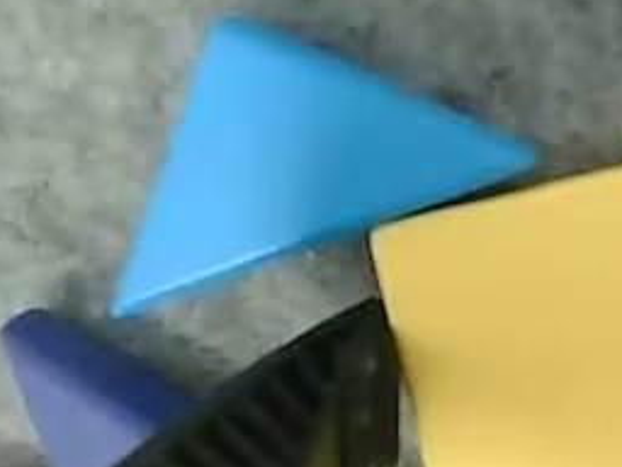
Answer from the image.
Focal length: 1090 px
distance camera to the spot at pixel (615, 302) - 10.6 centimeters.
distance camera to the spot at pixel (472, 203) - 11.0 centimeters.
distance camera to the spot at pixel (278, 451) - 10.2 centimeters.
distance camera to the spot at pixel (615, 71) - 10.8 centimeters.
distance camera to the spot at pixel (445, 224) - 10.9 centimeters.
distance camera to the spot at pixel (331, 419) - 10.9 centimeters.
